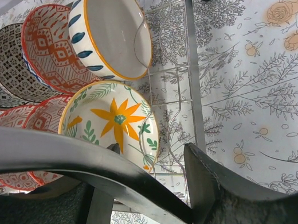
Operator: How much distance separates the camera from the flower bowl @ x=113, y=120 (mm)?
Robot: about 289 millimetres
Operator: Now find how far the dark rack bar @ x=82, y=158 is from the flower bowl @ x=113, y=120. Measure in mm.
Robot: about 225 millimetres
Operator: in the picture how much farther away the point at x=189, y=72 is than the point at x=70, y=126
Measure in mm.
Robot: about 65 millimetres
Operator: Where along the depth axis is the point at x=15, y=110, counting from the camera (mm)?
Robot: about 305 millimetres
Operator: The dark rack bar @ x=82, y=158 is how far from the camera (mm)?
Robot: about 66 millimetres
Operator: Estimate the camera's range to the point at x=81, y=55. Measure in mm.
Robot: about 233 millimetres
